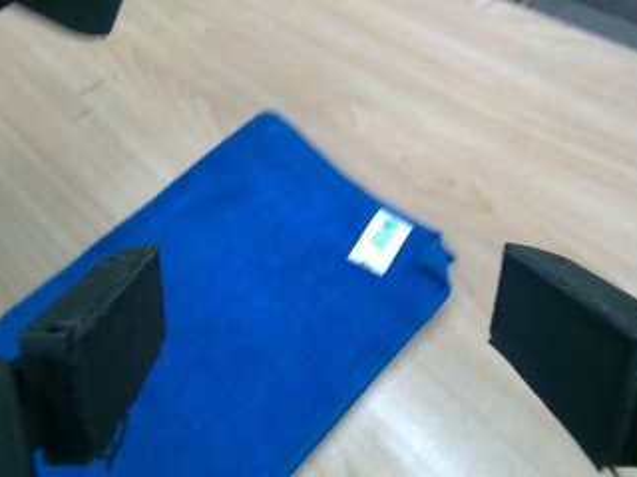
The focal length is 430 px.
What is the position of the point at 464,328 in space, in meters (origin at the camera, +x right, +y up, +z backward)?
(0.070, -0.044, -0.213)

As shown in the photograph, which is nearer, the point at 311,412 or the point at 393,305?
the point at 311,412

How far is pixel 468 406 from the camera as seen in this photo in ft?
0.638

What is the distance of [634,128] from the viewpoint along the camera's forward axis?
28.2 centimetres

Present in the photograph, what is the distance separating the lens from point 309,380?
0.636ft

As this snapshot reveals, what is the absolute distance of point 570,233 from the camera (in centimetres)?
24.1

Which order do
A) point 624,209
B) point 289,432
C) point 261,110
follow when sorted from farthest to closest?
1. point 261,110
2. point 624,209
3. point 289,432

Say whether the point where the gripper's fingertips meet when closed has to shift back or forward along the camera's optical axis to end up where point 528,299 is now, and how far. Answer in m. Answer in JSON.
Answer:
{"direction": "back", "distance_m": 0.026}

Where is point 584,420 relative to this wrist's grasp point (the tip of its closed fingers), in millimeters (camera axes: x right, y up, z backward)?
(43, -24, 38)

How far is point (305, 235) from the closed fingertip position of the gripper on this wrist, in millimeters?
123

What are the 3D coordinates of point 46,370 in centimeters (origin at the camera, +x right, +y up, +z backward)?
(-4.0, -2.0, -6.1)

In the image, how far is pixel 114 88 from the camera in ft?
0.996

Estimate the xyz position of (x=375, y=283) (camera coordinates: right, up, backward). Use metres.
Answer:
(0.028, -0.022, -0.216)

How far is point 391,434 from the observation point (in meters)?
0.188

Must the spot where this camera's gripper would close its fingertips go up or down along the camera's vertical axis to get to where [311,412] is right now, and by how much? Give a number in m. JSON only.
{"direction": "down", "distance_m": 0.069}

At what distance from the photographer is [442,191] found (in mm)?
256

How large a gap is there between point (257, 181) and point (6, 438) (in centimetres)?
21.4

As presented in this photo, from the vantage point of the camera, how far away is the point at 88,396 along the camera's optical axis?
0.211 feet

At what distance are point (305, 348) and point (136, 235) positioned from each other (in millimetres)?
114

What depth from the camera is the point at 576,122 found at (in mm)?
285

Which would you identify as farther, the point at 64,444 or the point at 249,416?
the point at 249,416

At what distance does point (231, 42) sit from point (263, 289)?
213mm

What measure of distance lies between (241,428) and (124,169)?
0.173 metres

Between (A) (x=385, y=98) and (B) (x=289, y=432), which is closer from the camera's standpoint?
(B) (x=289, y=432)

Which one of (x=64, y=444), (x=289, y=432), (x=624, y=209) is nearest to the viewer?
(x=64, y=444)

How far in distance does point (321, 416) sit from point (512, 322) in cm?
11.8

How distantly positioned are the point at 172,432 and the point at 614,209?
25.7cm
